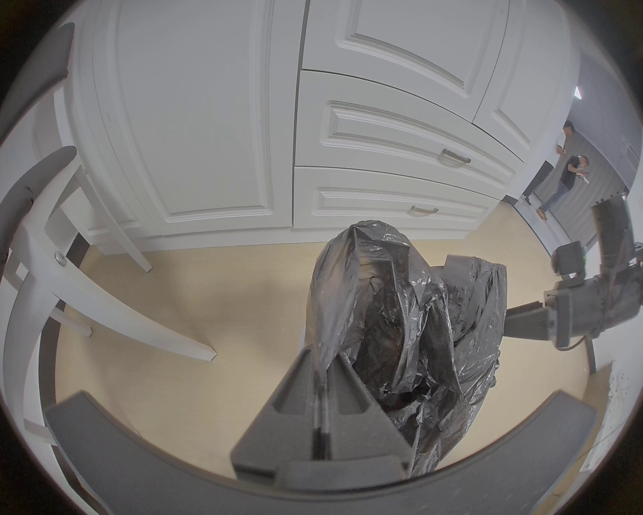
Out of the spot at pixel (426, 238) and the spot at pixel (210, 217), the one further from the camera is the spot at pixel (426, 238).
The spot at pixel (436, 144) appears at a camera distance of 0.31 meters.
The camera depth at the spot at pixel (317, 223) is 0.49 meters.
From where the picture was taken, the spot at pixel (244, 381) is about 0.31 meters away.
The camera's distance to the spot at pixel (450, 250) is greater than its distance to the spot at pixel (208, 323) by 0.27 meters.
